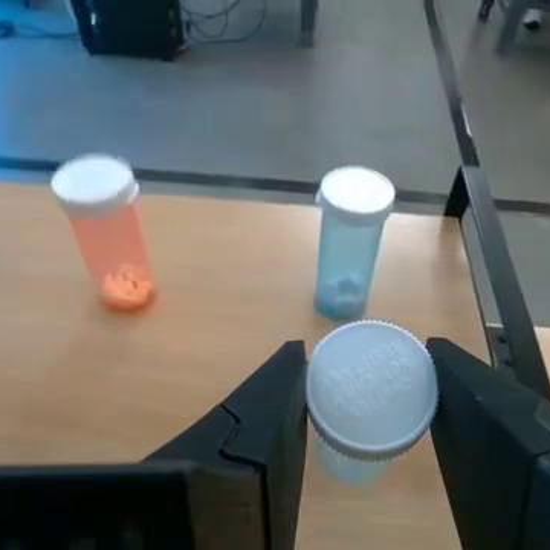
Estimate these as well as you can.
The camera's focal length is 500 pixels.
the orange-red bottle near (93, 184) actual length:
6.6 cm
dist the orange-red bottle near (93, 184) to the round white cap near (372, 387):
12.4 cm
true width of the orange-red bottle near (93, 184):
2.5 cm
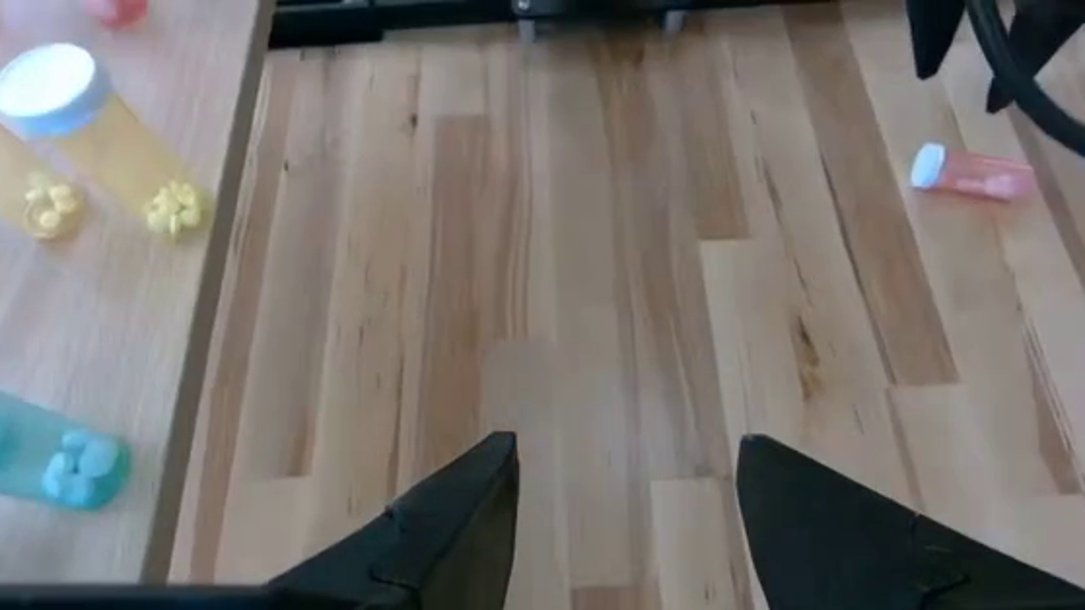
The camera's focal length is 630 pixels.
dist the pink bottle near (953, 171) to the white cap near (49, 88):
42.4 cm
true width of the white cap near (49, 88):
2.7 cm
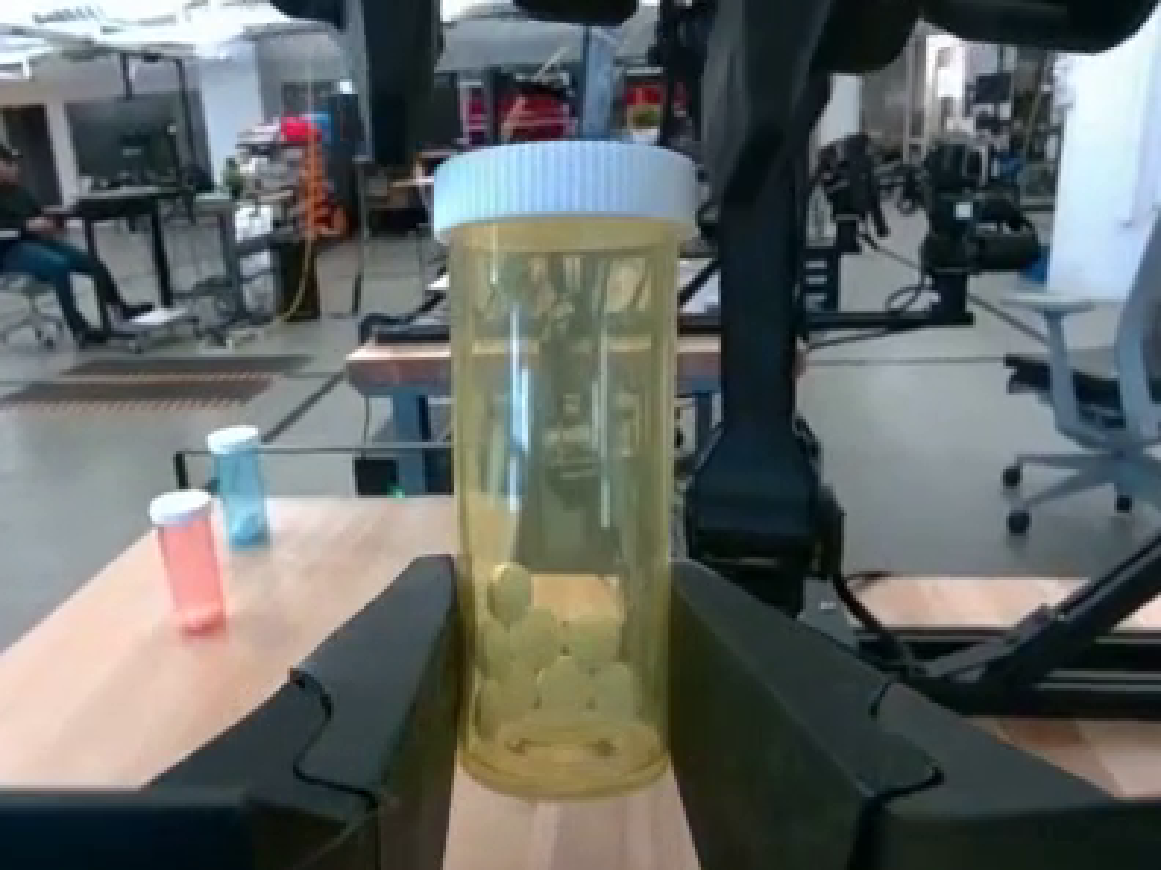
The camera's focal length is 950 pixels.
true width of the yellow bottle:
2.2 cm
